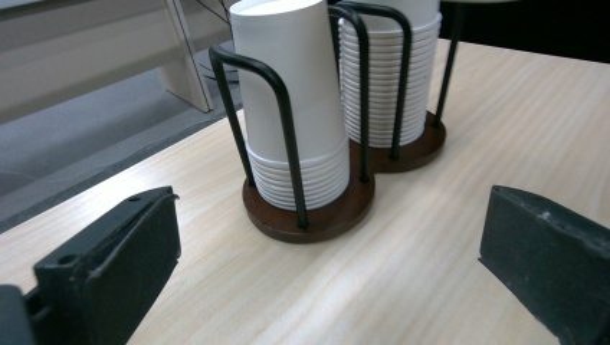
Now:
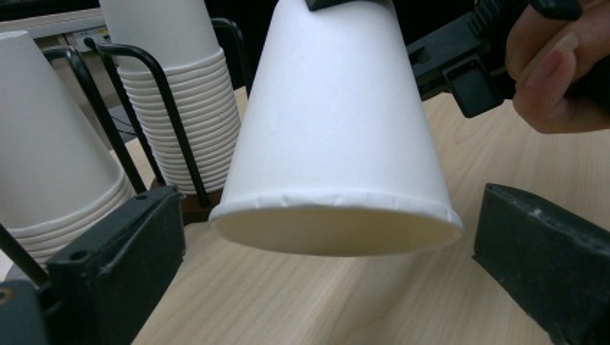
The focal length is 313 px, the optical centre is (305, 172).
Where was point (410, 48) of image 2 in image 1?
out of view
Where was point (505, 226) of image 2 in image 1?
on the gripper
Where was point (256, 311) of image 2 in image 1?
[473, 256]
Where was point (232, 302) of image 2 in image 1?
[446, 246]
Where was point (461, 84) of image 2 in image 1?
out of view
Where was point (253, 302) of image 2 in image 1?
[467, 249]
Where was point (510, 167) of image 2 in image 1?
out of view
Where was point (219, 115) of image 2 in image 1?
[425, 76]
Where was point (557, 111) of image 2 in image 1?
out of view
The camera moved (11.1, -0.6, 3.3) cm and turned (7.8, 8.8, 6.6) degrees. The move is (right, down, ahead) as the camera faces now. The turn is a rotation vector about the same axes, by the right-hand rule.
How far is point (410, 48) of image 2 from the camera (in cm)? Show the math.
Match in image 1: out of view, so can't triangulate
Estimated depth ≈ 16.2 cm
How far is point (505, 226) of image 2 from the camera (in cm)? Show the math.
Match in image 1: it moves with the camera, so can't triangulate
Estimated depth ≈ 9.0 cm
